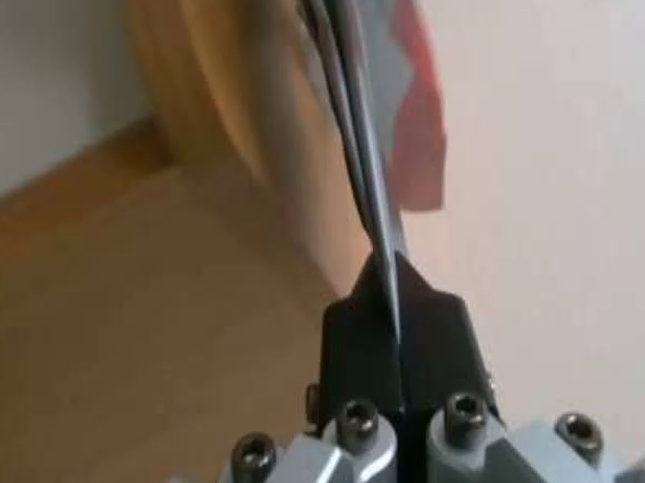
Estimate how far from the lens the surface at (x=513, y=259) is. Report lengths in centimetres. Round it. 41 cm
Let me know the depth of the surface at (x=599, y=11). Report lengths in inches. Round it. 17 in
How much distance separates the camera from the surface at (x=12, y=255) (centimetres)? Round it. 13 cm
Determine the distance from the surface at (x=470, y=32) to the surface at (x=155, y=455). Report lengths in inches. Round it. 15 in
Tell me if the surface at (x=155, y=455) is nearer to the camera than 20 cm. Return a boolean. false
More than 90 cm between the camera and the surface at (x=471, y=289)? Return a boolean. false
